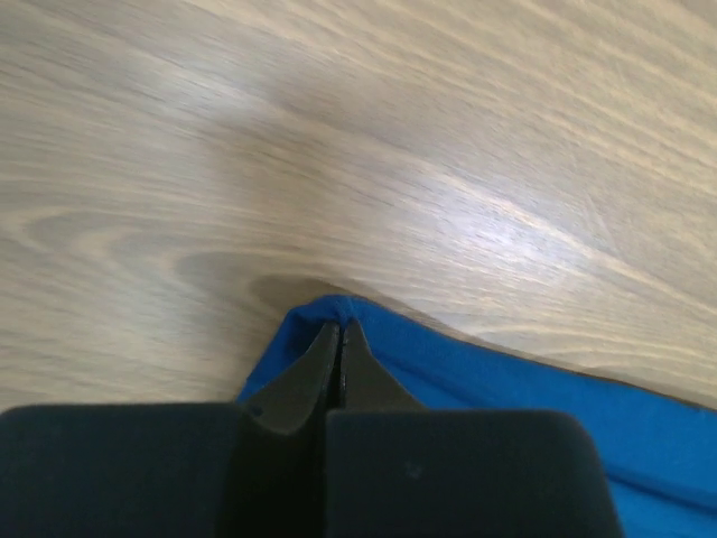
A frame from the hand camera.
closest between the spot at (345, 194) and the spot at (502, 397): The spot at (345, 194).
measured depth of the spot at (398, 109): 0.15 meters.
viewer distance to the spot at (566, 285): 0.18 meters.
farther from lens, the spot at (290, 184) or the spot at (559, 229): The spot at (559, 229).
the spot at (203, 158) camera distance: 0.14 meters.
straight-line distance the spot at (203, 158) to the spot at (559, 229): 0.13 meters.
